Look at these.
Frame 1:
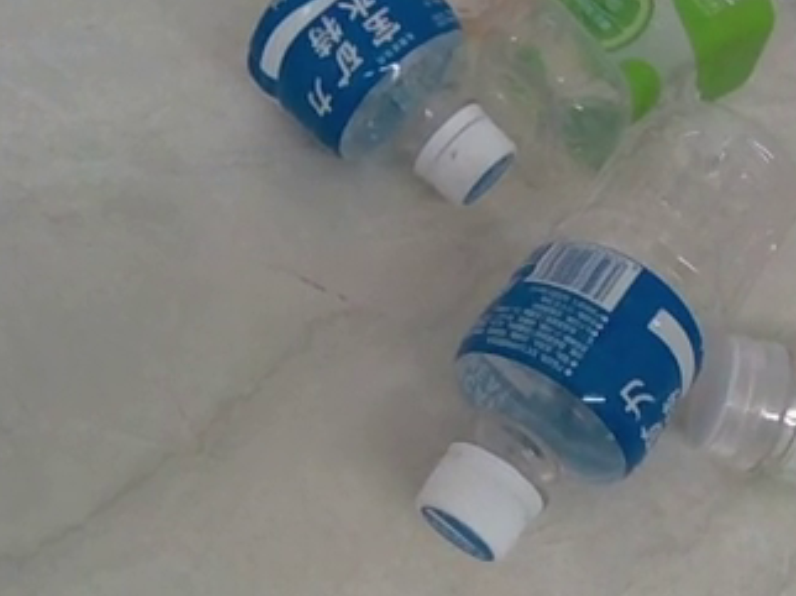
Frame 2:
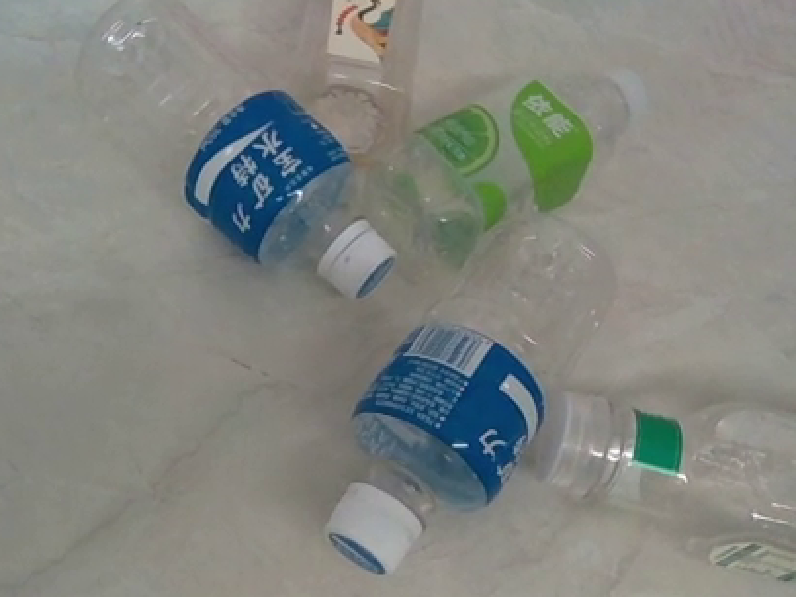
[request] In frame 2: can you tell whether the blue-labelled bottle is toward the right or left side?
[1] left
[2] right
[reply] 1
